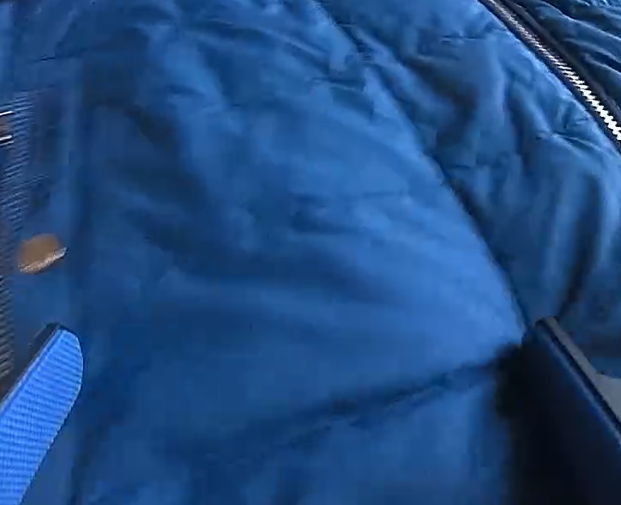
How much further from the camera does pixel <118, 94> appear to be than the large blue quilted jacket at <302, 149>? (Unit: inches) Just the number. 1.0
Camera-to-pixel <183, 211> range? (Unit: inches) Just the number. 5.3
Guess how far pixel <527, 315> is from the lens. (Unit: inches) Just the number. 4.4
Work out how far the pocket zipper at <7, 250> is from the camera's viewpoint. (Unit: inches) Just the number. 5.5
